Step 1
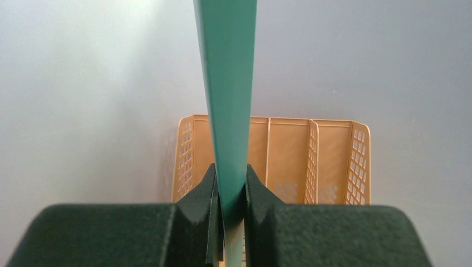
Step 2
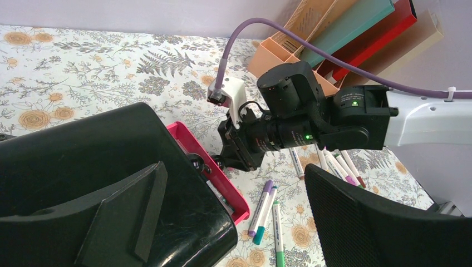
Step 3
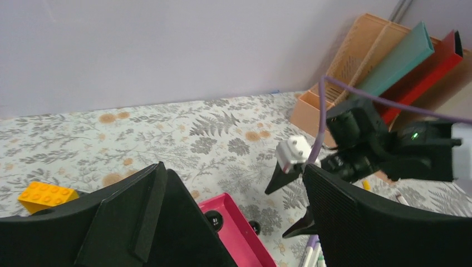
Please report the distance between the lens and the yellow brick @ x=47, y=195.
347 mm
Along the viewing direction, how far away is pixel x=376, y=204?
80 mm
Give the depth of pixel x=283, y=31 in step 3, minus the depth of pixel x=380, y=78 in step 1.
222 mm
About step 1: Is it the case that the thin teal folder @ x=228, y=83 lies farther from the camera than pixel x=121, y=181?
no
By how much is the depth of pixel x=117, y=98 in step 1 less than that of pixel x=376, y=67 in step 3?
334 mm
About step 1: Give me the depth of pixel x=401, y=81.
440 mm
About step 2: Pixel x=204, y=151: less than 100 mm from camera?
no
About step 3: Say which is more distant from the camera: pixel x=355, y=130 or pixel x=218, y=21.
pixel x=218, y=21
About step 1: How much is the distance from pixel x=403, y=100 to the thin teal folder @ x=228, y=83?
493 mm
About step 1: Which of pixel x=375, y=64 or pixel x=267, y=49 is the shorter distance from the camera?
pixel x=375, y=64
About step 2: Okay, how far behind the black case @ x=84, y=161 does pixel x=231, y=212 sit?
132 mm
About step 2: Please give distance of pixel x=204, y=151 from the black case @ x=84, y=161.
162 mm
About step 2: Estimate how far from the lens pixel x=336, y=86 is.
707 mm
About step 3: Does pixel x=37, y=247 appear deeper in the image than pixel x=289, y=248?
no
